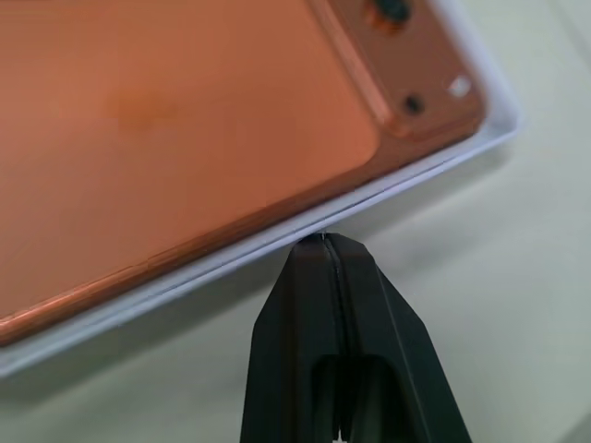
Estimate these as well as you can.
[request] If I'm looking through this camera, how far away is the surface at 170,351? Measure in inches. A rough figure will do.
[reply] 4 inches
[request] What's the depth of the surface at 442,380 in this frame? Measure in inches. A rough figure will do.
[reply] 2 inches
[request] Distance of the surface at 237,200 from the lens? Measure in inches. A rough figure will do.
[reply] 3 inches
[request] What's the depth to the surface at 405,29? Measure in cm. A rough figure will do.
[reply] 11 centimetres
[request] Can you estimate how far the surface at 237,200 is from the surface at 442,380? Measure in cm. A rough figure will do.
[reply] 6 centimetres
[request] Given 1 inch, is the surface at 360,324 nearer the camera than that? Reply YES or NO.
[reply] NO
